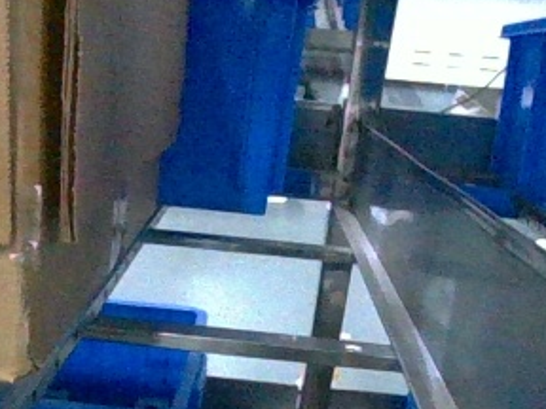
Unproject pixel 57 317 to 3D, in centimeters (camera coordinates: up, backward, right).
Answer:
(-4.1, -27.1, -7.9)

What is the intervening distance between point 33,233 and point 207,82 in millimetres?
367

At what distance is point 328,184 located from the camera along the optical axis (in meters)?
0.899

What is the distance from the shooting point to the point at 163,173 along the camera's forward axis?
2.004ft

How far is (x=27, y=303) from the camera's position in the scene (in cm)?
23.4

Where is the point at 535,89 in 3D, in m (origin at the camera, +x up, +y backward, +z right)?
(0.110, -0.794, 0.257)

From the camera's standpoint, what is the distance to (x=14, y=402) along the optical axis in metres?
0.293

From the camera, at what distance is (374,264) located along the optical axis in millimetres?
604

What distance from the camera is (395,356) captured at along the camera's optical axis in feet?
1.529

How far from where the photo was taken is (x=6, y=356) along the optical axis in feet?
0.771

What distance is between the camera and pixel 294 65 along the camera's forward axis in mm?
612

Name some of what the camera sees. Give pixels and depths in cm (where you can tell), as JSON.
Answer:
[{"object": "box", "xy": [236, 86], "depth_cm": 58.2}, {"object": "slanted steel side rail", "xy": [473, 313]}]
